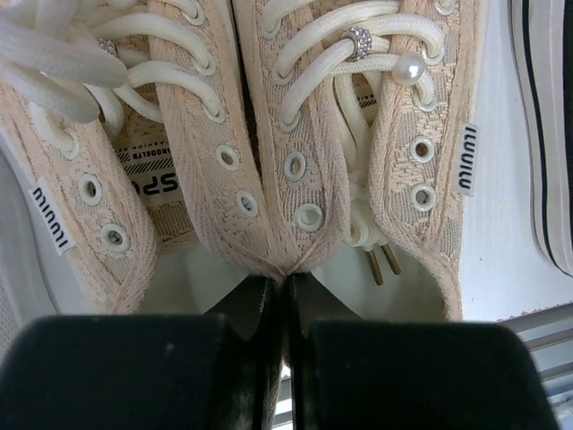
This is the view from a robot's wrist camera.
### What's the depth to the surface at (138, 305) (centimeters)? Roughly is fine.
11 cm

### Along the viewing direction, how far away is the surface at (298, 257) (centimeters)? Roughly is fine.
11 cm

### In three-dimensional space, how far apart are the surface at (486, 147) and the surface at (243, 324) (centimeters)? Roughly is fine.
18 cm

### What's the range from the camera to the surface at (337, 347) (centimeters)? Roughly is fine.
3 cm

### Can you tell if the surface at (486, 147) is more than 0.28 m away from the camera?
no

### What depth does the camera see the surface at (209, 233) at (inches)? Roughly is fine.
4 in

